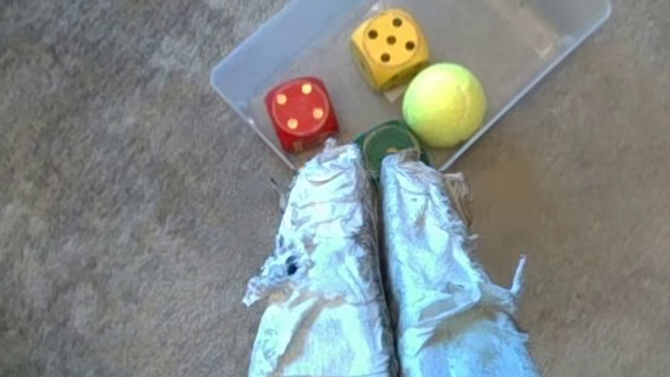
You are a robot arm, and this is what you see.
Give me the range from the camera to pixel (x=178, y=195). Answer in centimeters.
about 63.3cm
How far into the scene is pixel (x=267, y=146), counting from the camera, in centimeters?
about 64.1cm
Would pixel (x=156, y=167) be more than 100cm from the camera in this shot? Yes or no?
no
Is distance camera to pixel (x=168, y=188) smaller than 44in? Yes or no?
yes
